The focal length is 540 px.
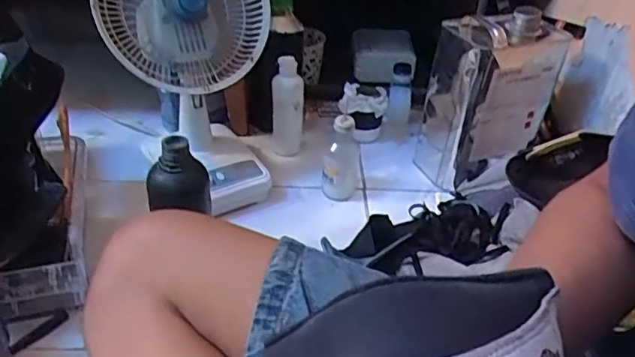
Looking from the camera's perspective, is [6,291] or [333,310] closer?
[333,310]

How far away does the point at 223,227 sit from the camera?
45.6 cm

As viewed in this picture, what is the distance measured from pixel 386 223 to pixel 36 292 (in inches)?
16.07

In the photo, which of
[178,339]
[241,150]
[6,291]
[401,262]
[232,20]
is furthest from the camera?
[241,150]

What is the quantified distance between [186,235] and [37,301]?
0.723ft

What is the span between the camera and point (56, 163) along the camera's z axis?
71.8 cm

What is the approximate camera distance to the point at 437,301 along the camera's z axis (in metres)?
0.153

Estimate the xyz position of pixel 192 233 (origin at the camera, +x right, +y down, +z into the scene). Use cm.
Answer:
(-10.1, 4.5, 44.0)

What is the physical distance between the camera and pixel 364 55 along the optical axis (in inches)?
41.04

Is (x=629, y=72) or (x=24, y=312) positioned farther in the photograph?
(x=629, y=72)

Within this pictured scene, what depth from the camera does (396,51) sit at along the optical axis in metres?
1.108

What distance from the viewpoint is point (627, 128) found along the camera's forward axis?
1.205 ft

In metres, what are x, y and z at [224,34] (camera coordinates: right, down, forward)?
(-0.121, -0.187, 0.707)

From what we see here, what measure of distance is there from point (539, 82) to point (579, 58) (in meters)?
0.153

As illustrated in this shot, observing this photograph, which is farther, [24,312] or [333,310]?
[24,312]

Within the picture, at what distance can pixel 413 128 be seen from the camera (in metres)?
0.968

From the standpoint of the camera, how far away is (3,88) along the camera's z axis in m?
0.605

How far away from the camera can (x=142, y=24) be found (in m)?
0.663

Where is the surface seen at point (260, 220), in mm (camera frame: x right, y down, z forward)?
(-80, 58, 754)

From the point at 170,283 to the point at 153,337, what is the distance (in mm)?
48

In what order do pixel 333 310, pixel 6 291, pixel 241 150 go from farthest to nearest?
pixel 241 150 → pixel 6 291 → pixel 333 310

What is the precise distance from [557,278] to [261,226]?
18.51 inches

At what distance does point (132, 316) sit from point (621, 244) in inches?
13.14
